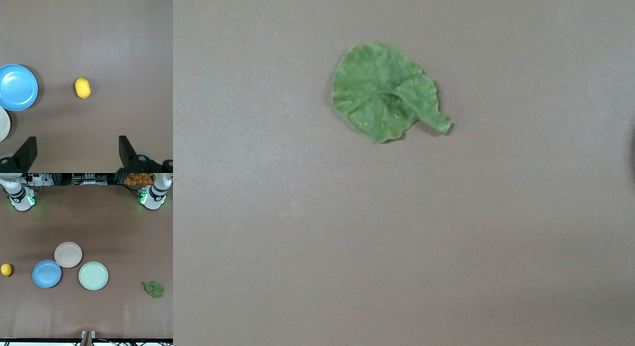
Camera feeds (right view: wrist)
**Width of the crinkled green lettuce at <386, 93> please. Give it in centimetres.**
12.3 centimeters.

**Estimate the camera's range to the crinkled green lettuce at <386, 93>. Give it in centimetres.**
63.5 centimeters.

